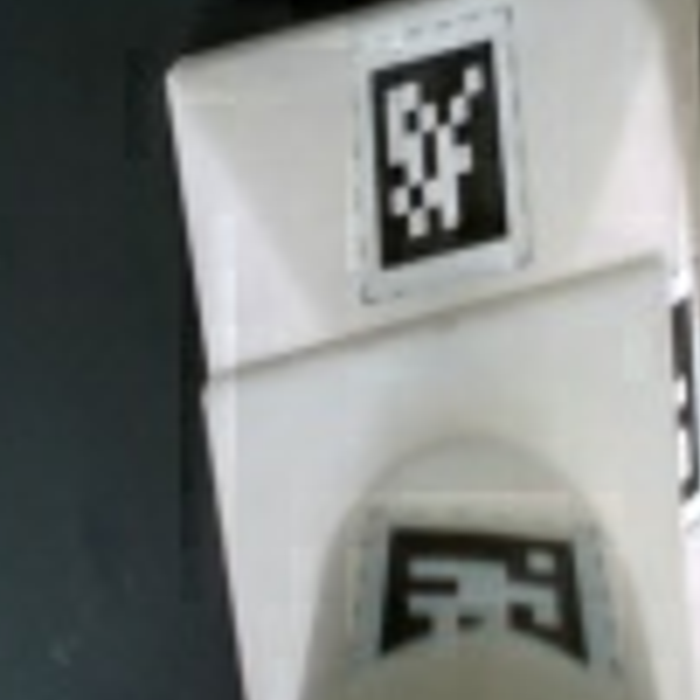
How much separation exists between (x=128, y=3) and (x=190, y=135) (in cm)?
1.9

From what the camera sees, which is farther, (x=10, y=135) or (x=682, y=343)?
(x=10, y=135)

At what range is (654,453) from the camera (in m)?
0.133

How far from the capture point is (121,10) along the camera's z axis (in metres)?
0.190

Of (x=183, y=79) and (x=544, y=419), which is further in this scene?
(x=183, y=79)

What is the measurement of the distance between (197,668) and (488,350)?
9.3 cm

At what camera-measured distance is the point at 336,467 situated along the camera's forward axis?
0.458 ft

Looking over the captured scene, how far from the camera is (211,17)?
0.189 metres

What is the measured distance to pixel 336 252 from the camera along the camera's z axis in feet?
0.575

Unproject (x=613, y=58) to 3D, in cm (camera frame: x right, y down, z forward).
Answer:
(4.1, -2.6, 17.0)

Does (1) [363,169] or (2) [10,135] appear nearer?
(1) [363,169]

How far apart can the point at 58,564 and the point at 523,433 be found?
10.6 cm

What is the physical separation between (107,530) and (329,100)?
6.5 centimetres

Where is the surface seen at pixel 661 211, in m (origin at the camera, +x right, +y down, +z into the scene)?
(0.050, -0.013, 0.171)

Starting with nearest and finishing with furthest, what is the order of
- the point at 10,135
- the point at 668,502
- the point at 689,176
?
the point at 668,502 → the point at 689,176 → the point at 10,135

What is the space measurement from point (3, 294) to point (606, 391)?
11.4 centimetres

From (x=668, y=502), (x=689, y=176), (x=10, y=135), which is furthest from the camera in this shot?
(x=10, y=135)

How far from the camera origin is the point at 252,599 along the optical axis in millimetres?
143

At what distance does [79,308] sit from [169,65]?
3.0 centimetres

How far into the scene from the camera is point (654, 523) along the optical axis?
134 millimetres

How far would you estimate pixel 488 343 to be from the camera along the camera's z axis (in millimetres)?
135

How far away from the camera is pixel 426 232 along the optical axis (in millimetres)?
172

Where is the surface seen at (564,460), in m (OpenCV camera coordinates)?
(0.027, 0.008, 0.135)
